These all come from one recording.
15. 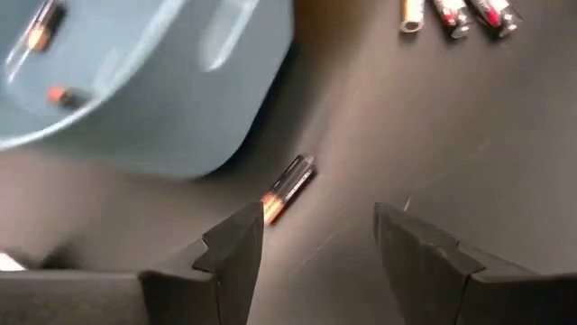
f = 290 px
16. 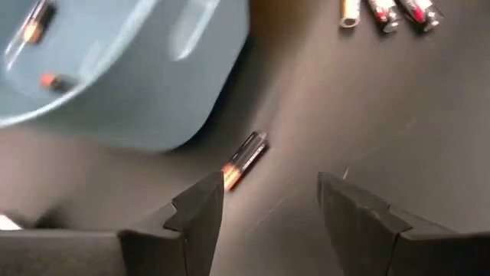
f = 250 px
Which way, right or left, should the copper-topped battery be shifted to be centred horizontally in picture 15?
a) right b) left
a)

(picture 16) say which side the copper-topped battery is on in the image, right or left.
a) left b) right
a)

